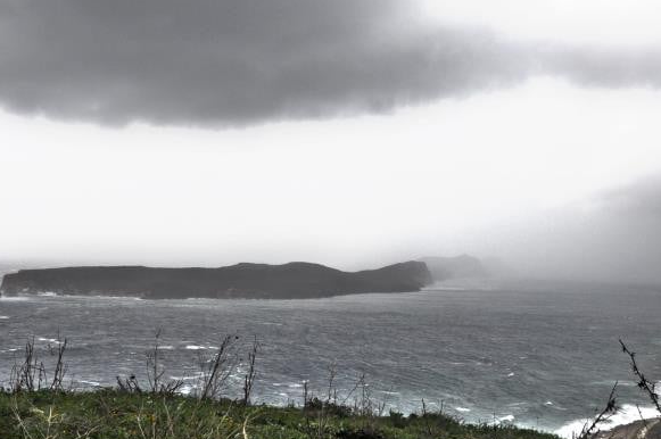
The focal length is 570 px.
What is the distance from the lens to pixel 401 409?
41087mm

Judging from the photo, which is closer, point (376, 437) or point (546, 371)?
point (376, 437)

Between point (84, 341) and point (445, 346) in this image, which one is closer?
point (84, 341)

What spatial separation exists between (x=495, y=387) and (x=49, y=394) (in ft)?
142

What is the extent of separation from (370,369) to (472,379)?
9607 millimetres

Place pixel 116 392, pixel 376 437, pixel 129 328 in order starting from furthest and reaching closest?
1. pixel 129 328
2. pixel 116 392
3. pixel 376 437

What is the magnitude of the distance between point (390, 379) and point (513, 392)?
411 inches

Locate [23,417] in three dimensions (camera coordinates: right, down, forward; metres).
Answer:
(-7.68, 4.98, 13.88)

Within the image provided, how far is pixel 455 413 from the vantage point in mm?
40390

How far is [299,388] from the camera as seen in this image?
153ft

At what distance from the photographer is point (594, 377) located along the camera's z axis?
62.1 meters

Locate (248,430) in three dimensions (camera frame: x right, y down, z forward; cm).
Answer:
(-226, 572, 1557)

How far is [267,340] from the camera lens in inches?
2871

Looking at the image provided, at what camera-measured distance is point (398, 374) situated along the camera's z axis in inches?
2200

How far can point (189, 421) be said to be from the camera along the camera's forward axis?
10.3 m

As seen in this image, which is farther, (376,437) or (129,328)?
(129,328)

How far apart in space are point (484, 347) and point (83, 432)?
232ft

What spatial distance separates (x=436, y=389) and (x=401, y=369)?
875 centimetres

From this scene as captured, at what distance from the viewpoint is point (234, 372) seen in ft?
161

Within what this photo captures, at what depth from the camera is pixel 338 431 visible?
17260 mm

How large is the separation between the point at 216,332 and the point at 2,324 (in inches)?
1106

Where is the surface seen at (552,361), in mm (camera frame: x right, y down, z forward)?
(25674, 16642, 70318)

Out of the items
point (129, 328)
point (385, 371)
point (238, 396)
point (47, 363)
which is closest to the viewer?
point (238, 396)
